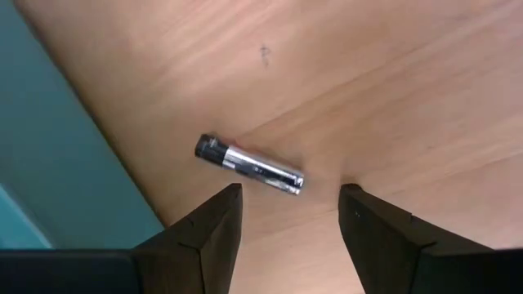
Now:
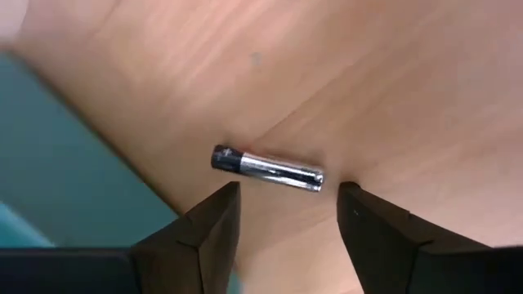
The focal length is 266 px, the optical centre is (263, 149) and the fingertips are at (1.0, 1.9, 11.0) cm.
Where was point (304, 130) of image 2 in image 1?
[295, 131]
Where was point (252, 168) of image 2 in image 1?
[235, 162]
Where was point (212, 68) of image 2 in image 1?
[218, 52]
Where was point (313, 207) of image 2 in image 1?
[288, 209]
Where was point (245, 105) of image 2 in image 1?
[242, 97]
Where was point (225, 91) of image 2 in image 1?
[225, 79]
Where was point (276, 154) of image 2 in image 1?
[262, 151]
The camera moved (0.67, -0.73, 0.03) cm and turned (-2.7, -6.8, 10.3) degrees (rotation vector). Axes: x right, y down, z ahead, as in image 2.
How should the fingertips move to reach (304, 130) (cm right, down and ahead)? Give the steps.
In image 1: (295, 131)
Lens distortion: small
Without the rotation = (295, 131) rotated by (2.7, 6.8, -10.3) degrees = (323, 109)
Disparity in y = 109 - 130 = -21 px
Pixels from centre = 109 - 149 = -40 px
Depth = (focal length × move down - pixels from centre × move ahead) / disparity = (266 × (-0.73) - (-40) × 0.03) / (-21) = (-194.18 - (-1.2)) / (-21) = -192.98 / (-21) = 9.2 cm
Right of the camera = (x - centre x) × depth / focal length = (304 - 263) × 9.2 / 266 = 1.4 cm
Down from the camera = (y - centre y) × depth / focal length = (130 - 149) × 9.2 / 266 = -0.7 cm
From the fingertips = (right, down, depth) - fingertips = (1.4, -0.7, 9.2) - (1.0, 1.9, 11.0) = (0.4, -2.6, -1.8) cm
Between the fingers? no
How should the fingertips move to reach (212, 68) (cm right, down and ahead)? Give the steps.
In image 1: (218, 52)
Lens distortion: small
Without the rotation = (218, 52) rotated by (2.7, 6.8, -10.3) degrees = (232, 46)
Disparity in y = 46 - 68 = -22 px
Pixels from centre = 46 - 149 = -103 px
Depth = (focal length × move down - pixels from centre × move ahead) / disparity = (266 × (-0.73) - (-103) × 0.03) / (-22) = (-194.18 - (-3.09)) / (-22) = -191.09 / (-22) = 8.7 cm
Right of the camera = (x - centre x) × depth / focal length = (212 - 263) × 8.7 / 266 = -1.7 cm
Down from the camera = (y - centre y) × depth / focal length = (68 - 149) × 8.7 / 266 = -2.6 cm
From the fingertips = (right, down, depth) - fingertips = (-1.7, -2.6, 8.7) - (1.0, 1.9, 11.0) = (-2.7, -4.5, -2.3) cm
Between the fingers? no
